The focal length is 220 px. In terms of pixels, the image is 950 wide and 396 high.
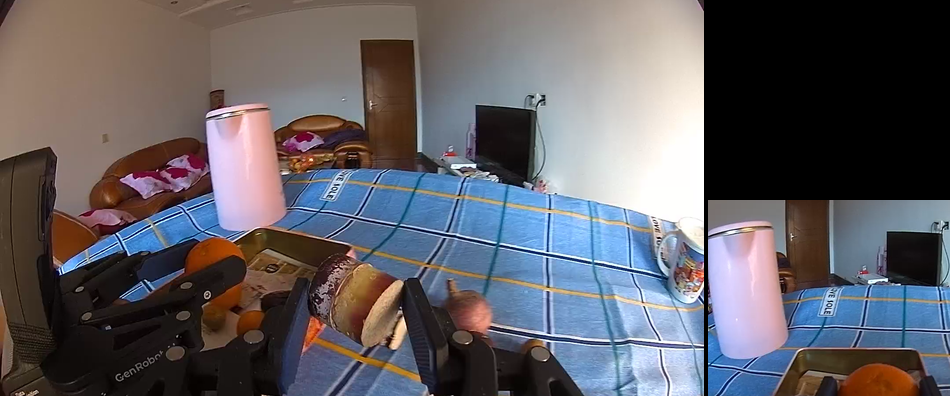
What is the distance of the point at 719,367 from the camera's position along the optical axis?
0.320 m

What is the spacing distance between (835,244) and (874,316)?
412.4cm

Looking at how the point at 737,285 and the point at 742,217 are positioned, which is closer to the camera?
the point at 737,285

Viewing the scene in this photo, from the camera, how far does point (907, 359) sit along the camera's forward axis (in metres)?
0.248

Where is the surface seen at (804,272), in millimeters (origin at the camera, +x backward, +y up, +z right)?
(-4509, 522, -497)

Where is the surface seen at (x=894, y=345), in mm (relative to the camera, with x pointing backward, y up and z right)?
(-346, -77, 105)

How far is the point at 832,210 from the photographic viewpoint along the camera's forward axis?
4.346 meters

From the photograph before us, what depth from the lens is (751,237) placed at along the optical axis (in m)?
0.316

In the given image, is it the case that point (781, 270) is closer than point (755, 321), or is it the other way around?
point (755, 321)

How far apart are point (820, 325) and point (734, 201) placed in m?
4.185

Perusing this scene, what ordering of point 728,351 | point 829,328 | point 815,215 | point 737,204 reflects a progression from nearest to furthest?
point 728,351, point 829,328, point 737,204, point 815,215

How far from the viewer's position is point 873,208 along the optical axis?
2723mm

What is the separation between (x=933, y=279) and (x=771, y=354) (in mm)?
1537

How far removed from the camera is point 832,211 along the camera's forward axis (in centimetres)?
434.6

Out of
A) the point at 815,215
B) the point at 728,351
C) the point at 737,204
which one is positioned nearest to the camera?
the point at 728,351

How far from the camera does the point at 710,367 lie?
0.321 meters

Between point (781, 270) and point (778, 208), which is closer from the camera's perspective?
point (781, 270)

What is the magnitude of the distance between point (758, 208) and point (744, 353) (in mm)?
4154

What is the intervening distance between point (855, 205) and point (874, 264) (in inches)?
42.57

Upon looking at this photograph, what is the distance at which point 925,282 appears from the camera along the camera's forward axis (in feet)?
5.506

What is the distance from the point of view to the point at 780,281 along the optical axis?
10.806 feet

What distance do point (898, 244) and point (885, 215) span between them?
690 millimetres

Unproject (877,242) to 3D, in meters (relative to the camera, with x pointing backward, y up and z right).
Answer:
(-2.746, 0.719, 0.589)
